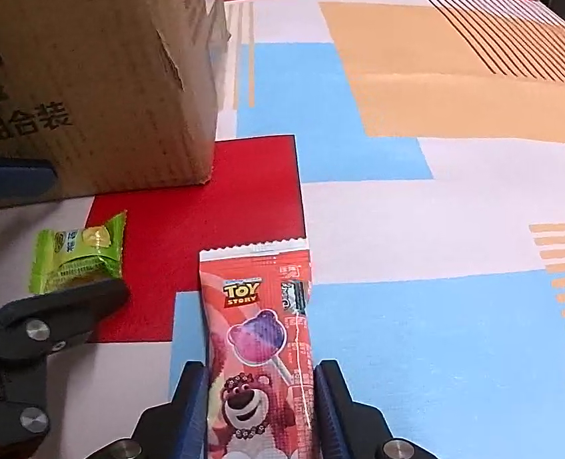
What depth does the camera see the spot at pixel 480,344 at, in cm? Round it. around 13 centimetres
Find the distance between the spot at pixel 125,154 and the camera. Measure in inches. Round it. around 6 inches
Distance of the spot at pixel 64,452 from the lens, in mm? around 110 millimetres
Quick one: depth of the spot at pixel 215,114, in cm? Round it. around 19 centimetres
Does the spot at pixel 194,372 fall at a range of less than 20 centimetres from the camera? yes
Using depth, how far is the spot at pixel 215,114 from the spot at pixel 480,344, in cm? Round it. around 15 centimetres
